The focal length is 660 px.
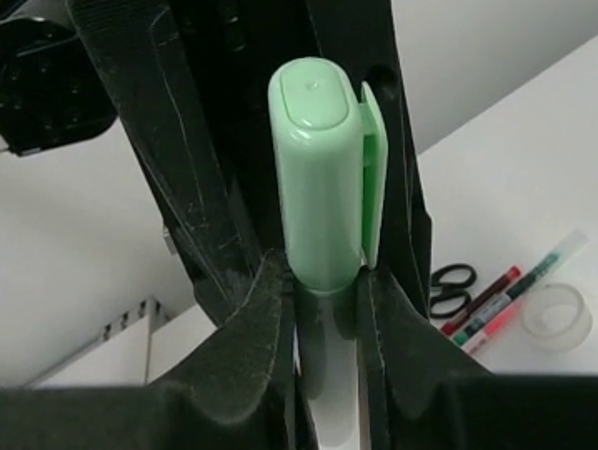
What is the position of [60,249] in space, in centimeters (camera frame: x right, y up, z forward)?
(-30.3, -2.9, 86.1)

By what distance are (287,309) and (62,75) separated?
0.185 m

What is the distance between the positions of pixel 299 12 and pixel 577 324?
0.400m

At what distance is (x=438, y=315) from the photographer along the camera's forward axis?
57.3 cm

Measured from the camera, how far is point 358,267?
129mm

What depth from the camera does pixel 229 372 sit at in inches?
3.33

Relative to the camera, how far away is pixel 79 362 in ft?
2.875

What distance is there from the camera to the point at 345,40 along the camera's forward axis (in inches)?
6.21

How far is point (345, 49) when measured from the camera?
0.158 meters

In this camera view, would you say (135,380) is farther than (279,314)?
Yes

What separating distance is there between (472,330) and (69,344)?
0.617 m

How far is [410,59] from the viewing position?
2.607ft

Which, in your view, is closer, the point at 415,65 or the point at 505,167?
the point at 505,167

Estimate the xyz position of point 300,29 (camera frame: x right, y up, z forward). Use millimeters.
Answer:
(1, 50, 163)

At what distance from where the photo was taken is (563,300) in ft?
1.657

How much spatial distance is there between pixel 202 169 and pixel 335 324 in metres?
0.051

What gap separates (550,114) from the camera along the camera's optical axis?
0.675m

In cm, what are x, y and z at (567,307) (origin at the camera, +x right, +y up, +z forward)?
(20.7, -6.3, 50.0)

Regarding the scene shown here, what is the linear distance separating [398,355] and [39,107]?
22.4 centimetres

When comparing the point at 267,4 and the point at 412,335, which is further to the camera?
the point at 267,4

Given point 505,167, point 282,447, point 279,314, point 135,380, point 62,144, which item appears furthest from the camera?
point 135,380

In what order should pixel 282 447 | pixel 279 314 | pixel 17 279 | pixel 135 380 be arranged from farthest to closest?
1. pixel 17 279
2. pixel 135 380
3. pixel 279 314
4. pixel 282 447

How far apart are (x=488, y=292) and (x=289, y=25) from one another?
437 millimetres
